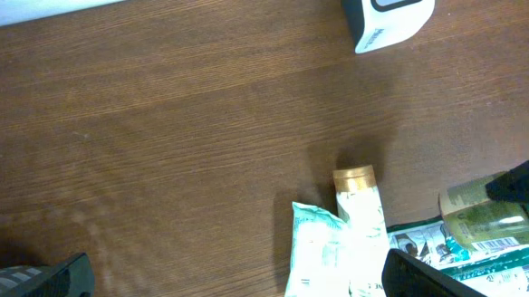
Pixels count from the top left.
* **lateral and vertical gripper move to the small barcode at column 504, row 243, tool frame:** 0.239 metres to the right and 0.108 metres down
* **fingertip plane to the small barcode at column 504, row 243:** 0.134 metres
